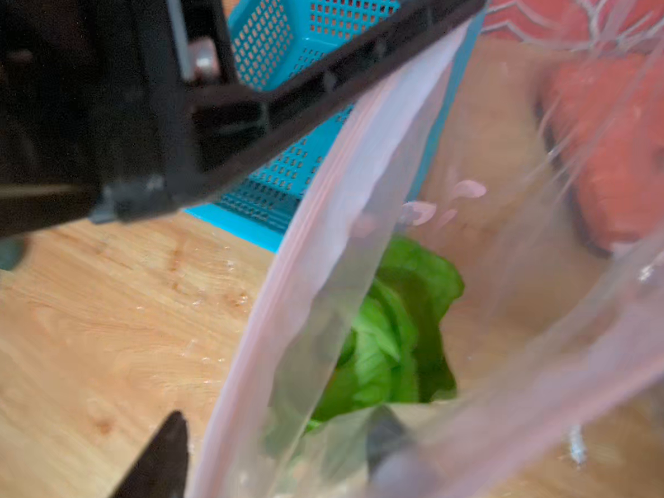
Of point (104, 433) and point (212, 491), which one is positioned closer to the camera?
point (212, 491)

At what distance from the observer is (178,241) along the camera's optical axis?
43.0cm

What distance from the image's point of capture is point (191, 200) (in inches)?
2.31

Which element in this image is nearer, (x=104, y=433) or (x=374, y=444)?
(x=374, y=444)

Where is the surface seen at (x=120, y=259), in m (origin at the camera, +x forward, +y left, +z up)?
(0.425, 0.256, -0.012)

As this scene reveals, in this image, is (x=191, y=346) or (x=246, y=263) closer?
(x=191, y=346)

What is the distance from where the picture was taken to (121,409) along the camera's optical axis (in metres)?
0.37

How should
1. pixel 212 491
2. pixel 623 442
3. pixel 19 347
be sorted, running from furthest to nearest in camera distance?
1. pixel 19 347
2. pixel 623 442
3. pixel 212 491

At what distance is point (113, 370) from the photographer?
38.1 cm

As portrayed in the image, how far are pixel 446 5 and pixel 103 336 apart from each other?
44.0cm

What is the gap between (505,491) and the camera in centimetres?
34.2

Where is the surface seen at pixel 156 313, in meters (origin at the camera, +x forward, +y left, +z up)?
(0.400, 0.196, -0.066)

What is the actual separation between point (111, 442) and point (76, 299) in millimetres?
156

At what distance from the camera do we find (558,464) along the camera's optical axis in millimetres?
348

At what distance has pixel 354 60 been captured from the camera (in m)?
0.08

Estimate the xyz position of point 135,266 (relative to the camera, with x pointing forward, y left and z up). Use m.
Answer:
(0.422, 0.235, -0.019)

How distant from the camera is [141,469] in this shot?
67mm

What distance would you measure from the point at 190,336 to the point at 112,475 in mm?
134

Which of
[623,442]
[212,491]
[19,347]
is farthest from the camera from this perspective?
[19,347]

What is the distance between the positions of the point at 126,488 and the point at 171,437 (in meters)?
0.01

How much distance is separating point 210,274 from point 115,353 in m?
0.13

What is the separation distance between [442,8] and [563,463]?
372 mm

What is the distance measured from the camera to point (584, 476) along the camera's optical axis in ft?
1.13
